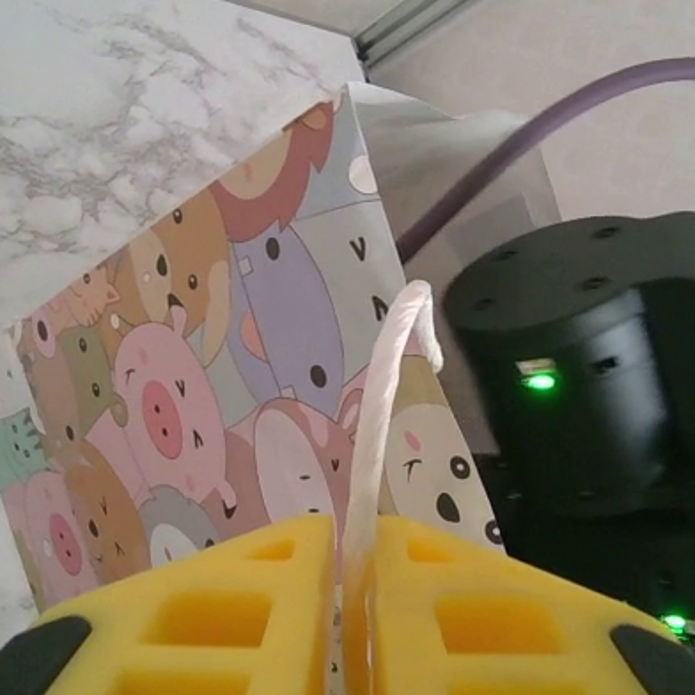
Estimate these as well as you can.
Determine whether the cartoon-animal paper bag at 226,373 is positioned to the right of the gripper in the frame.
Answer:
nope
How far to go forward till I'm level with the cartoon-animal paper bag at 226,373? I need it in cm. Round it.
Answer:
10 centimeters
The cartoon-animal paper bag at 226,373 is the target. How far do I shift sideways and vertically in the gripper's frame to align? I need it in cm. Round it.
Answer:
left 4 centimeters; down 4 centimeters
